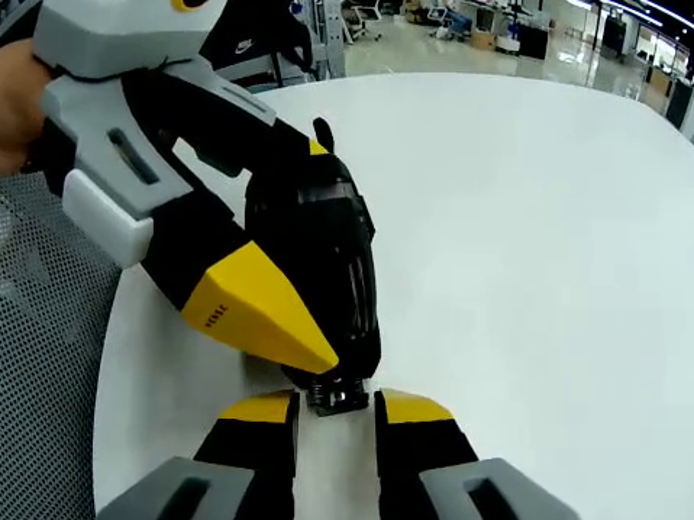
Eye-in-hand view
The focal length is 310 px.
Prompt: Tell me the depth offset from point (467, 483) to point (426, 10).
Response: approx. 3662mm

Prompt: How far does the camera sit from point (555, 71)?
Response: approx. 2917mm

Prompt: What's the length of the vector from point (113, 359) to point (78, 209)?
Response: approx. 136mm

Prompt: How far back from the lens is point (78, 209)?
Response: approx. 57mm

Prompt: Out of point (462, 174) and point (474, 77), which one is the farther away?
Response: point (474, 77)

Prompt: I want to know how far point (113, 359) is from the camera.
Response: approx. 142mm

Prompt: Kindly provide the distance between point (426, 10) and point (467, 483).
Response: approx. 5685mm

